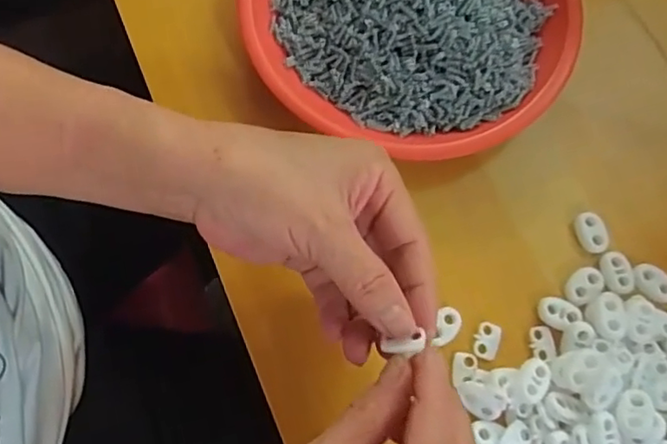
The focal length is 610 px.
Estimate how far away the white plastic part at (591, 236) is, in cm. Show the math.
Edges: (591, 212), (591, 254)
True size ≈ 2.3 cm
Size in the image = 254 - 212 = 42 px
Depth = focal length × true size / size in the image = 610 × 2.3 / 42 = 33.4 cm
